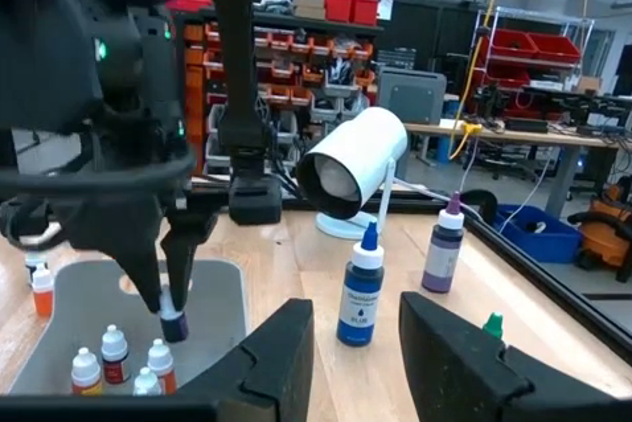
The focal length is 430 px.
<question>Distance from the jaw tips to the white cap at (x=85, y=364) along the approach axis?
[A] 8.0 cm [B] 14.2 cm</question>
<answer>[B] 14.2 cm</answer>
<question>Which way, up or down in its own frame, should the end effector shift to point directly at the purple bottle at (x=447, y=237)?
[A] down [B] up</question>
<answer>[A] down</answer>
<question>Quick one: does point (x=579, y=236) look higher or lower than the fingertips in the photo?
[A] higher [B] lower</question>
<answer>[A] higher</answer>
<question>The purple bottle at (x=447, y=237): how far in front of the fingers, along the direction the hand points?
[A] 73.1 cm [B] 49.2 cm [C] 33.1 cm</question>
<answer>[C] 33.1 cm</answer>
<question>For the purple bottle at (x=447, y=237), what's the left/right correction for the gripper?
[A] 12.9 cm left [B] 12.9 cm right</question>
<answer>[B] 12.9 cm right</answer>
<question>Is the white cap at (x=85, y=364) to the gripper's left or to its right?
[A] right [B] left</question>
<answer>[B] left</answer>
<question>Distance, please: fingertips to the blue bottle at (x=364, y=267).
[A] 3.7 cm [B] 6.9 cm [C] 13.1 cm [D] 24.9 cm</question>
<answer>[D] 24.9 cm</answer>
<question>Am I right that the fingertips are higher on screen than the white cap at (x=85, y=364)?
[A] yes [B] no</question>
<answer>[A] yes</answer>
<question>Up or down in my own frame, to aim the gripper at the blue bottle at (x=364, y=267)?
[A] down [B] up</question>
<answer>[A] down</answer>
